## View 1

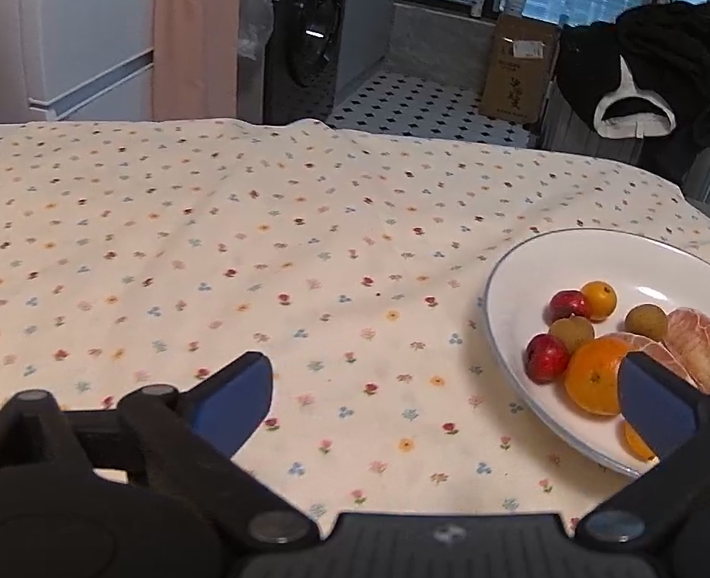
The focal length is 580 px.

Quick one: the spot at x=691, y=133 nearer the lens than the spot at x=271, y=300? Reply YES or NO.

NO

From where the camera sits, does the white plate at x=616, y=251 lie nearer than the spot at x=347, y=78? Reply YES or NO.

YES

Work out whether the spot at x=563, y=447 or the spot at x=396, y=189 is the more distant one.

the spot at x=396, y=189

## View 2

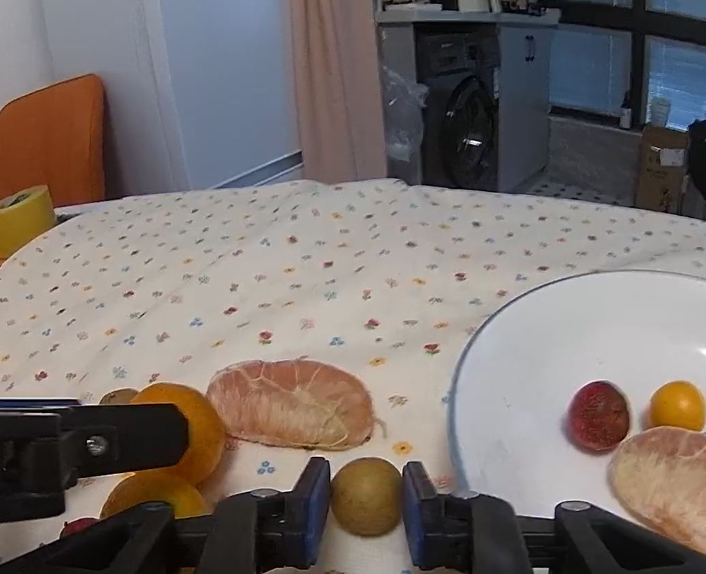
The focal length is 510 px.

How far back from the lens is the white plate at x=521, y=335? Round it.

8 inches

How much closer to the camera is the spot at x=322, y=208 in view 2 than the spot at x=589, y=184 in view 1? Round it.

4 inches

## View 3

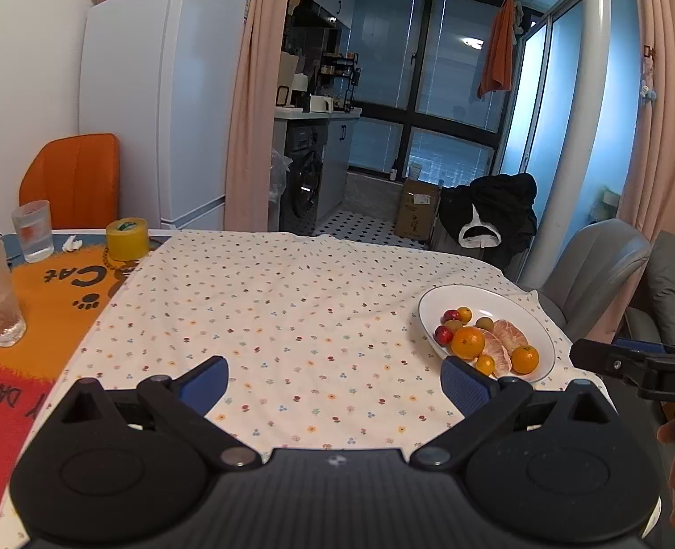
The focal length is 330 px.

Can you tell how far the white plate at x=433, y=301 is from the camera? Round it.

18 inches

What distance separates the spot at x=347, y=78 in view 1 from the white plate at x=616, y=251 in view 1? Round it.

84 inches

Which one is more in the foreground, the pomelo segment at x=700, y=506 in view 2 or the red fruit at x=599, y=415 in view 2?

the pomelo segment

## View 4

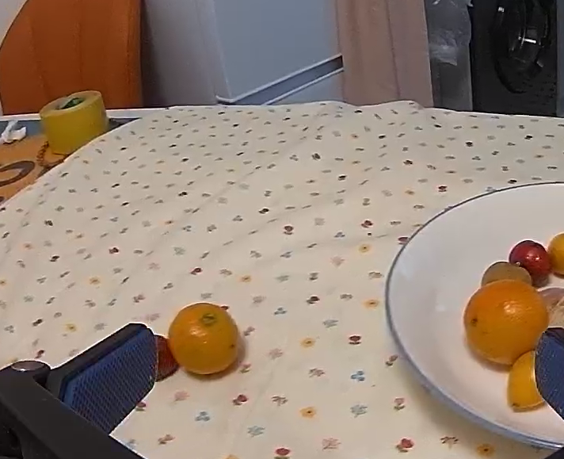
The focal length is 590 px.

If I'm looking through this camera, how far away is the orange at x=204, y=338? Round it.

12 inches

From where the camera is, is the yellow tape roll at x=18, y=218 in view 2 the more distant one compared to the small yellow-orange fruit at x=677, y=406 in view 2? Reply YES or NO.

YES

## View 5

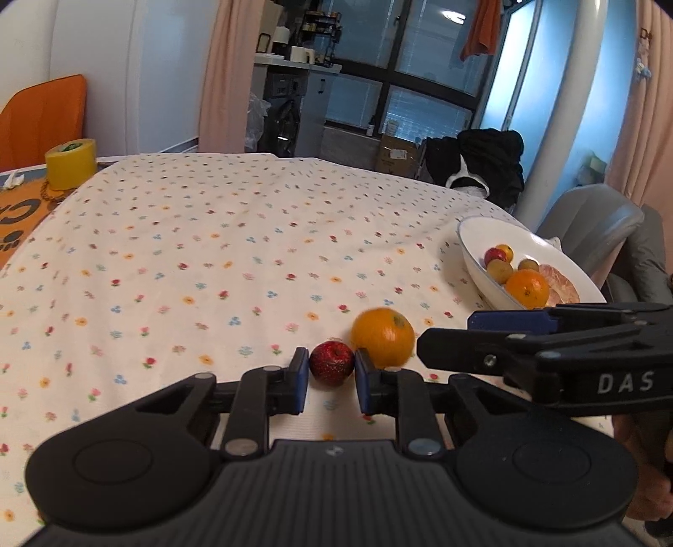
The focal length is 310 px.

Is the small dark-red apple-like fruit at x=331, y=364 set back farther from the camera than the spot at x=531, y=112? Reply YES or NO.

NO

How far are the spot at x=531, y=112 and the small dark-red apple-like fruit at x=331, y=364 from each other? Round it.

71 inches

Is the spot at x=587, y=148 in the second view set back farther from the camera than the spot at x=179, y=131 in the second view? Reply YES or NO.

YES

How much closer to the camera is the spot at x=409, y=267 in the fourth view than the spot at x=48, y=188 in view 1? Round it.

4 inches

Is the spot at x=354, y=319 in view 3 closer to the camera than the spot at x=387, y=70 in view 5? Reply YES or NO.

YES

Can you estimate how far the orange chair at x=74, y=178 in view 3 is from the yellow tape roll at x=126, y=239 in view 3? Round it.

28 inches

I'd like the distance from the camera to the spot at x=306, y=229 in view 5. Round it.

12 inches

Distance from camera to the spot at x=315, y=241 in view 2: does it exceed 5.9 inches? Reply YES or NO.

YES

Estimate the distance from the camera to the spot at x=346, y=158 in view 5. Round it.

104 inches

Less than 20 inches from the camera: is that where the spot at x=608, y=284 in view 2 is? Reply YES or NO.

YES

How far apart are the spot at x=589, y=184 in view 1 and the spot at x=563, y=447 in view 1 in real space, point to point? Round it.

12 inches

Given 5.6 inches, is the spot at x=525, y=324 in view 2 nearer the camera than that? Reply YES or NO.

NO

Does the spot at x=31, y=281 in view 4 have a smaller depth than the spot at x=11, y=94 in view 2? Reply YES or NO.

YES

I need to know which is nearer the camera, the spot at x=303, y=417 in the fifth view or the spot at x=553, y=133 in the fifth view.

the spot at x=303, y=417 in the fifth view

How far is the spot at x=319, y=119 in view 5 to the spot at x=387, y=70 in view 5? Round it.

30 inches

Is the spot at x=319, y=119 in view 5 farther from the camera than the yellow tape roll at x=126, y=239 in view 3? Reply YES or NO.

YES

